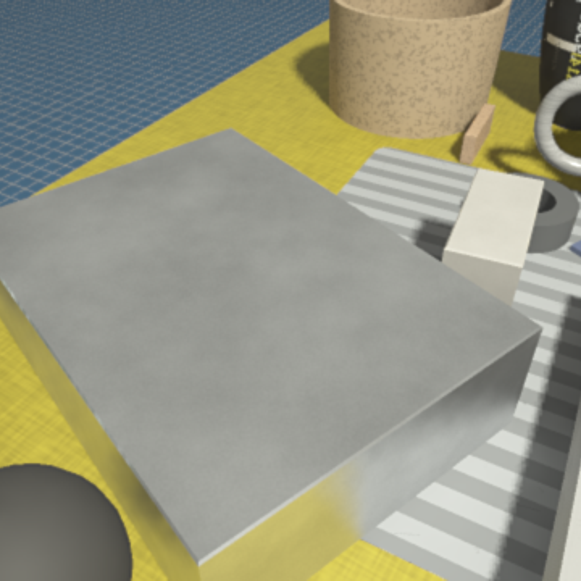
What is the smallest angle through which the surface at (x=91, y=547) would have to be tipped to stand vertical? About 39°.
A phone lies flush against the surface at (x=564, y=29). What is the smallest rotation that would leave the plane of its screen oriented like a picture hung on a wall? About 5°.
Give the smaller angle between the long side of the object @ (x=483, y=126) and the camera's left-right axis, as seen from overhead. About 64°.
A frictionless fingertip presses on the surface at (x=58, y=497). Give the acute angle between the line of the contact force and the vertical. About 36°.
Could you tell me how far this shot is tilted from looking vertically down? About 50°.
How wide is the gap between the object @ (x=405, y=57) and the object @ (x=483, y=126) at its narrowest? About 6 mm.
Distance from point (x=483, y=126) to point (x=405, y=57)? About 71 mm.
